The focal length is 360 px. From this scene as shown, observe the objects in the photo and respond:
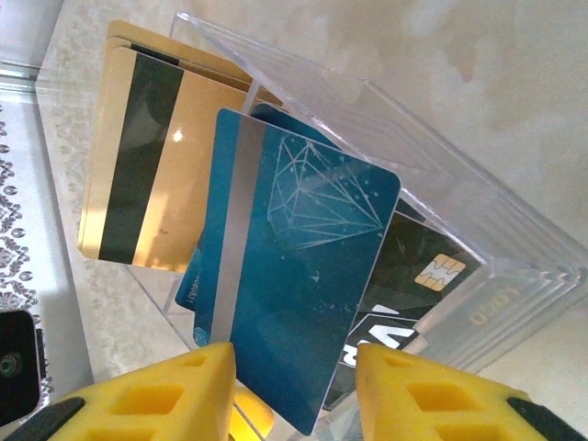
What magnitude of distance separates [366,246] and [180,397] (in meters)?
0.048

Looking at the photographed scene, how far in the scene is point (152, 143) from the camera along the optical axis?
0.380ft

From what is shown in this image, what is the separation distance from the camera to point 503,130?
0.336ft

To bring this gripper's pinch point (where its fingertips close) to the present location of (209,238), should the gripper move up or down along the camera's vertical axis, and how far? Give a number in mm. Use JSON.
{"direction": "up", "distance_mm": 31}

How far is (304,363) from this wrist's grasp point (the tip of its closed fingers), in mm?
7

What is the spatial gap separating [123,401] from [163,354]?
0.249 meters

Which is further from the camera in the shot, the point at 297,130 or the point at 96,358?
the point at 96,358

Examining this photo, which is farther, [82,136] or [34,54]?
[34,54]

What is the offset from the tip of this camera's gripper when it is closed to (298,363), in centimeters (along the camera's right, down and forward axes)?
(0.0, 0.3, 0.7)

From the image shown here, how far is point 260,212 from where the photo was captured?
94mm

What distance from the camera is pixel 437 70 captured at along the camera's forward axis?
0.113 metres

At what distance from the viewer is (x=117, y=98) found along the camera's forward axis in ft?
0.348

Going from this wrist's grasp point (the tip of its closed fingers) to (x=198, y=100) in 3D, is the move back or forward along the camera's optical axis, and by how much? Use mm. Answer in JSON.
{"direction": "forward", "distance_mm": 19}

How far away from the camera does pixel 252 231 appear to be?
98 millimetres

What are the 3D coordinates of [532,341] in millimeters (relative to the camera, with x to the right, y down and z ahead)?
(69, 34, 104)

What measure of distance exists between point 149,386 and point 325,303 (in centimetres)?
4.3

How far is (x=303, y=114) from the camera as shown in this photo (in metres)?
0.090

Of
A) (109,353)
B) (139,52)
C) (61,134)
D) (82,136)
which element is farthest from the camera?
(61,134)

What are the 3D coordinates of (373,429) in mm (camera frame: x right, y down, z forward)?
(17, 44, 76)

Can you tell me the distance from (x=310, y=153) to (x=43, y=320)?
21.72 inches

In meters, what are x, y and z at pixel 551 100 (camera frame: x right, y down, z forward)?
(0.068, -0.033, 0.094)

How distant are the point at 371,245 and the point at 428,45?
0.246ft

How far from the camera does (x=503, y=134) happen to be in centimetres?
10.3

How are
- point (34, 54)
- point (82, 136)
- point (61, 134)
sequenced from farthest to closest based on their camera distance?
point (34, 54) → point (61, 134) → point (82, 136)

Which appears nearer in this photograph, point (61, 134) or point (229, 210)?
point (229, 210)

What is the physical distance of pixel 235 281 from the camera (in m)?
0.107
